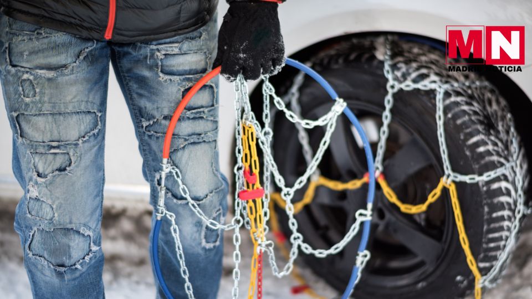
Q: How far does the wheel rim at 389,226 sit from the yellow chain at 313,190?
A: Between the yellow chain at 313,190 and the wheel rim at 389,226, the distance is 0.6 ft.
Q: width of the wheel rim?
A: For the wheel rim, the width is 1.5 ft.
Q: For this image, determine the depth of the wheel rim.
A: The range from the camera to the wheel rim is 5.8 ft.
Q: Guess how far the yellow chain at 313,190 is from the lens.
A: The yellow chain at 313,190 has a depth from the camera of 6.0 ft.
